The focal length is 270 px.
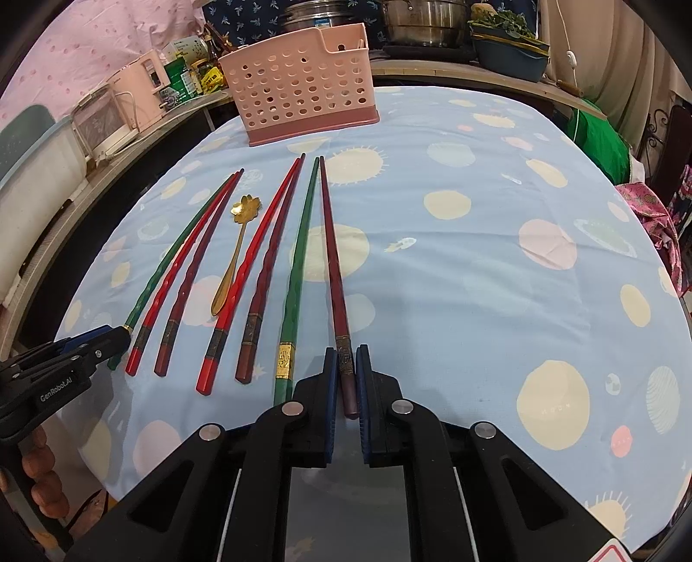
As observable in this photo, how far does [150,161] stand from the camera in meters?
0.505

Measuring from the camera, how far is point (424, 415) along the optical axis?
0.071 m

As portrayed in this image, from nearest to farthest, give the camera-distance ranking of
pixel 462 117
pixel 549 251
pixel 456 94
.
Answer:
pixel 549 251, pixel 462 117, pixel 456 94

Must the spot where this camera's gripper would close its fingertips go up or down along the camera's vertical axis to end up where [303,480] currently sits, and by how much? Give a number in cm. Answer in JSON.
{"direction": "down", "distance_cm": 4.8}

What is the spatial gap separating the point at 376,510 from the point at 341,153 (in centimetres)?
28.9

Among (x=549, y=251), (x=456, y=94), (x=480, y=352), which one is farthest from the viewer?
(x=456, y=94)

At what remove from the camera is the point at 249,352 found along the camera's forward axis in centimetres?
13.6

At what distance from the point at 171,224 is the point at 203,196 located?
49 millimetres

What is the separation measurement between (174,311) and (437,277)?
0.590 ft

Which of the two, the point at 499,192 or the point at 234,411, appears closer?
the point at 234,411

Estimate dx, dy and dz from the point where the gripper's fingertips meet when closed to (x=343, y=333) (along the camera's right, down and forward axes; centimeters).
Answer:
(-0.3, -1.5, 0.7)

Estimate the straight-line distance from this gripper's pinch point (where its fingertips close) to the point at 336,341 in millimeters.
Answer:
14

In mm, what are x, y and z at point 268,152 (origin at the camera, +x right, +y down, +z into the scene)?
(-99, -171, 291)

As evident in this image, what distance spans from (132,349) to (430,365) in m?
0.210

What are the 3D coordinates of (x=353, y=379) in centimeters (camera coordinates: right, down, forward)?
(0.2, 4.1, 12.0)

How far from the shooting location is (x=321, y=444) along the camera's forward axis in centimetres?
6.5

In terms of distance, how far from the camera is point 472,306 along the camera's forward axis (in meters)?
0.133

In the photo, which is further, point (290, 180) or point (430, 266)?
point (290, 180)

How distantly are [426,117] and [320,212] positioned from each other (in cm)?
23.1

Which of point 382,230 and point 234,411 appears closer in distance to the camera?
point 234,411

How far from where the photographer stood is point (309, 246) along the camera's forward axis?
179mm

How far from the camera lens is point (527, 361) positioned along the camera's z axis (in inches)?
4.30

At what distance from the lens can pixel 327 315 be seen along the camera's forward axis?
0.480 ft

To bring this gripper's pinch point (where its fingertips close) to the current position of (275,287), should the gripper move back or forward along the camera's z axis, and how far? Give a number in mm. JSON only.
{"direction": "forward", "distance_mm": 34}

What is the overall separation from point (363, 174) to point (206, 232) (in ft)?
0.486

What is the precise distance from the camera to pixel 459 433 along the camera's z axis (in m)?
0.068

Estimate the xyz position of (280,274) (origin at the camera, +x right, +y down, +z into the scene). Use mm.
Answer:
(-43, -10, 169)
